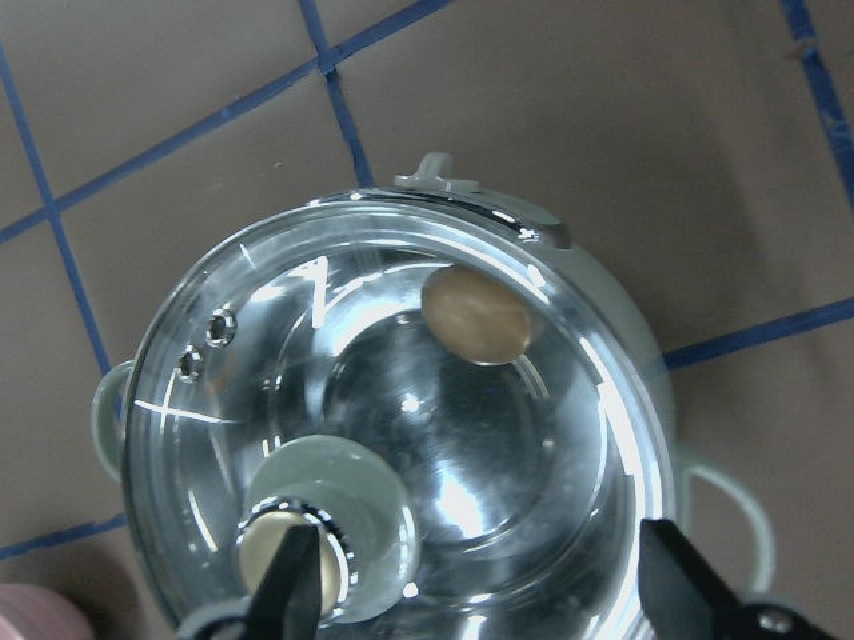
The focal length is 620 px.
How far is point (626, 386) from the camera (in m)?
0.224
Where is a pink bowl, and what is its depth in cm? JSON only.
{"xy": [34, 612], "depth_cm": 44.2}
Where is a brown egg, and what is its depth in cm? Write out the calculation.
Location: (475, 316)
Opposite edges: (422, 293), (529, 341)
Apparent size = √((529 - 422)² + (341 - 293)²) = 117 px
Actual size ≈ 5.5 cm
Distance from the camera = focal length · actual size / apparent size = 620 · 5.5 / 117 = 29.1 cm
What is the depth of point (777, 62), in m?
0.307
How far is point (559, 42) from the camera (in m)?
0.337
